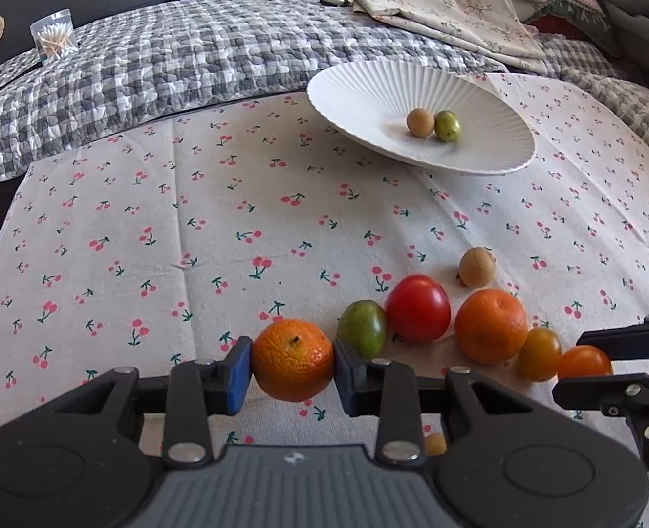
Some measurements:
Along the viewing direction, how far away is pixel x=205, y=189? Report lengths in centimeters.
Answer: 28 cm
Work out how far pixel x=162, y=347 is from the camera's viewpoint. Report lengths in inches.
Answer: 8 in
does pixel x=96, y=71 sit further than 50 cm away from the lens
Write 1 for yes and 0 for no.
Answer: 0
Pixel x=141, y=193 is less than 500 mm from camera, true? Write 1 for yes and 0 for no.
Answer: 1
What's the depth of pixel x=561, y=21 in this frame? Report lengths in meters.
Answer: 0.54 m
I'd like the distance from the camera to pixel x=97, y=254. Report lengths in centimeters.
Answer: 23 cm
